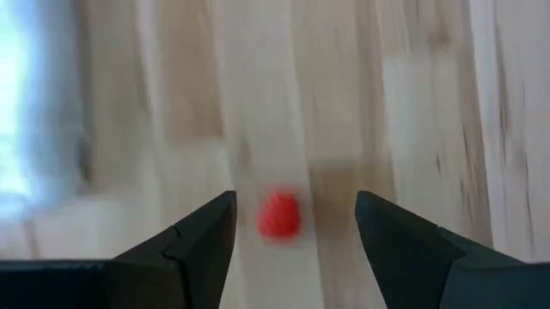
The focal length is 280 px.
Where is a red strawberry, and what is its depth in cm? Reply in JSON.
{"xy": [279, 220], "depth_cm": 14.0}
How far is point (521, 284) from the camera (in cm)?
4.4
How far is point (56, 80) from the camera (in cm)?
15.0
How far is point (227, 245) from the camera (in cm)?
9.0
